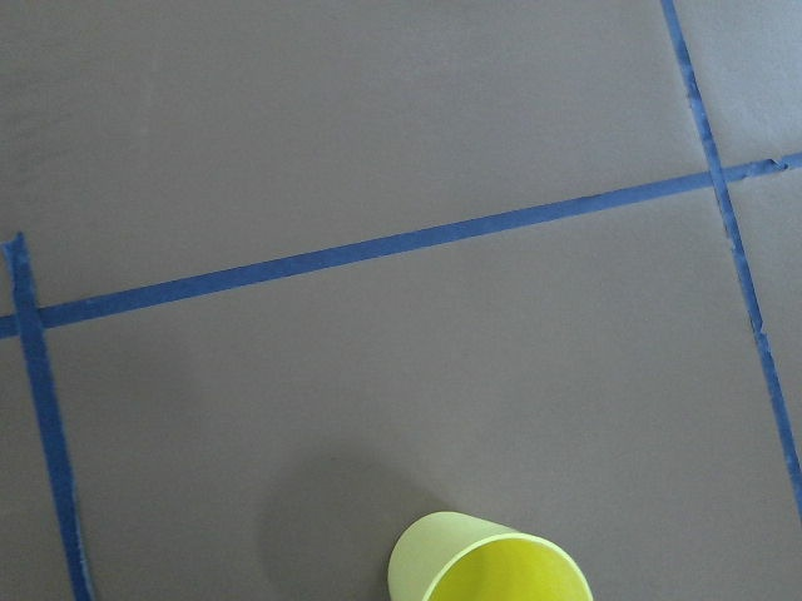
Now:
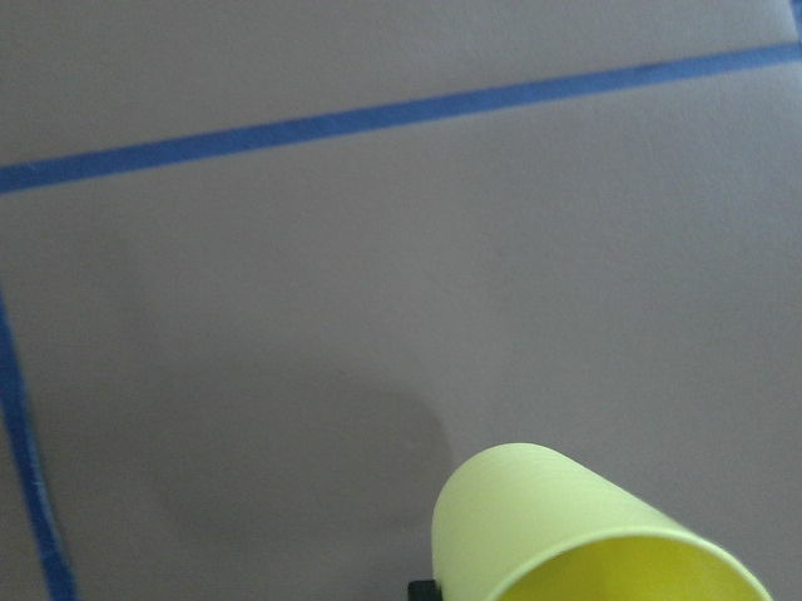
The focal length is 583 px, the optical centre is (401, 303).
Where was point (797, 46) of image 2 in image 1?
[707, 175]
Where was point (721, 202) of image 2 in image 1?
[645, 306]
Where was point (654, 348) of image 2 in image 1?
[592, 428]
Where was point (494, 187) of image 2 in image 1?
[462, 302]
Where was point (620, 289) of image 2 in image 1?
[565, 381]
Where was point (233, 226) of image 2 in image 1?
[253, 344]
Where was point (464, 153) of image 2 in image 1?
[438, 275]
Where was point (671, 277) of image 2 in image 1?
[605, 369]
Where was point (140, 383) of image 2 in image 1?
[179, 477]
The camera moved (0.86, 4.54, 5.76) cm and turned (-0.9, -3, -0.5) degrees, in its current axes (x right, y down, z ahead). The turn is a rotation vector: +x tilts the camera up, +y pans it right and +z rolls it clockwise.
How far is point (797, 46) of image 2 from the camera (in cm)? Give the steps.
Match in image 1: (707, 175)
Lens distortion: small
Without the rotation = (707, 175) rotated by (0.9, 3, 0.5) degrees = (749, 164)
Shift in y = 164 - 46 = 118 px
Pixels from centre = 164 - 303 = -139 px
Depth = (focal length * move down - pixels from centre * move ahead) / shift = (583 * 4.54 - (-139) * 5.76) / 118 = (2646.82 - (-800.64)) / 118 = 3447.46 / 118 = 29.2 cm
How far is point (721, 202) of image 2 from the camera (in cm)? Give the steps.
Match in image 1: (645, 306)
Lens distortion: small
Without the rotation = (645, 306) rotated by (0.9, 3, 0.5) degrees = (682, 299)
Shift in y = 299 - 202 = 97 px
Pixels from centre = 299 - 303 = -4 px
Depth = (focal length * move down - pixels from centre * move ahead) / shift = (583 * 4.54 - (-4) * 5.76) / 97 = (2646.82 - (-23.04)) / 97 = 2669.86 / 97 = 27.5 cm
